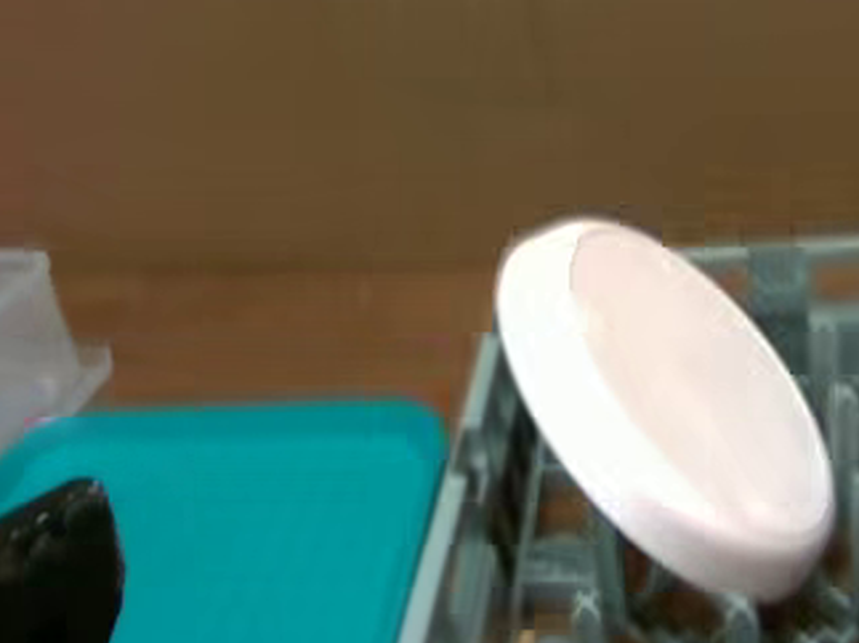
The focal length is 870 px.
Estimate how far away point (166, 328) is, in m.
0.704
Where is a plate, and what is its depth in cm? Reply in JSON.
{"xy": [666, 410], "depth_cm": 33.4}
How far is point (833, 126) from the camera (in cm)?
59.1
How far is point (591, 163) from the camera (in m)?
0.640
